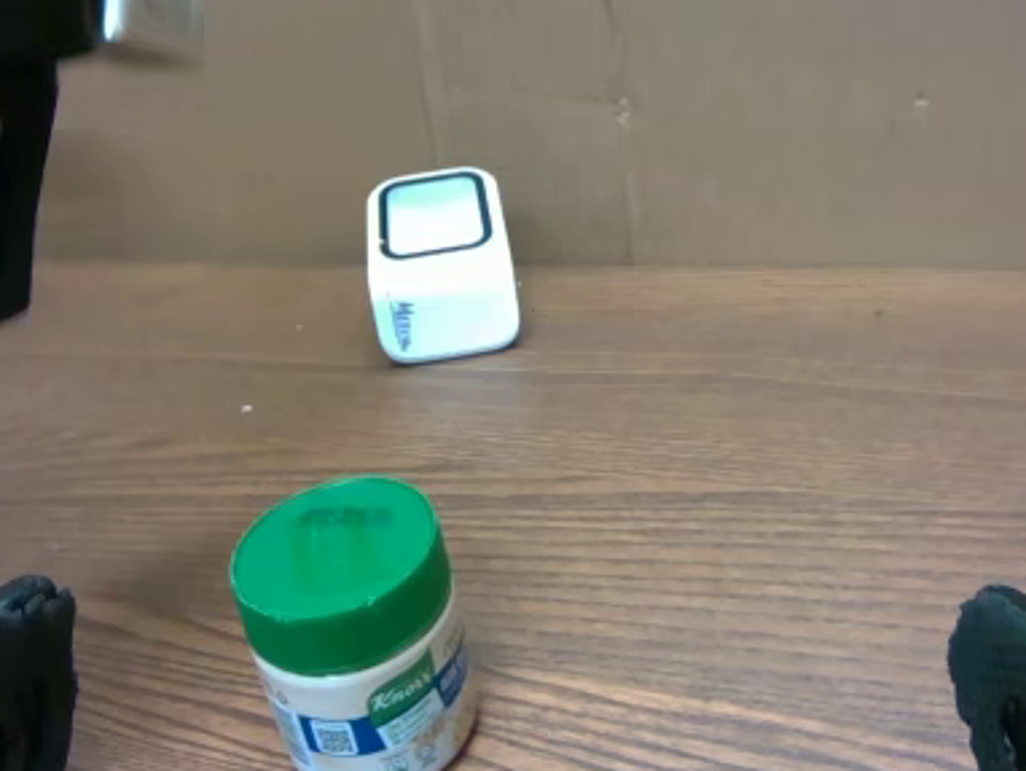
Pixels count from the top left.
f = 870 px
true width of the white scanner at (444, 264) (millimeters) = 90
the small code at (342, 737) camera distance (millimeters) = 257
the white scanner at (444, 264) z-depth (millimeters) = 539
